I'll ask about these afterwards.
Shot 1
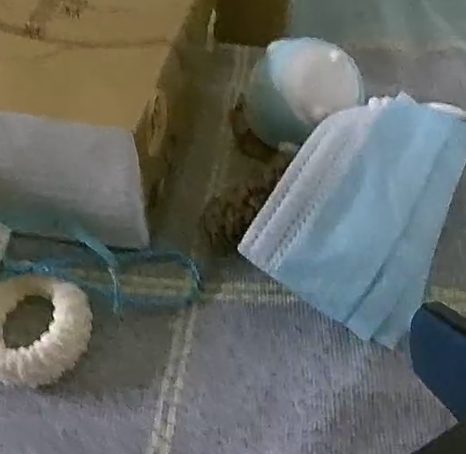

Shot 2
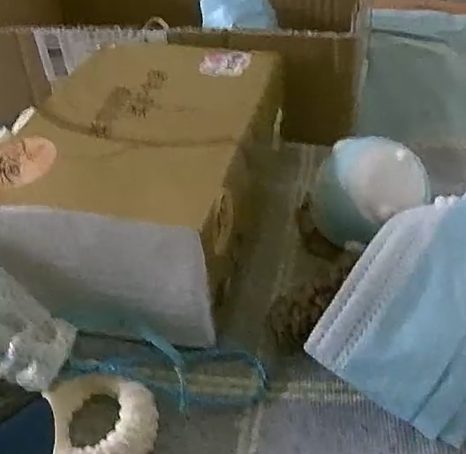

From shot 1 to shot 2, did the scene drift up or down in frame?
down
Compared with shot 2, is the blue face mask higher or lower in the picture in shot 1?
higher
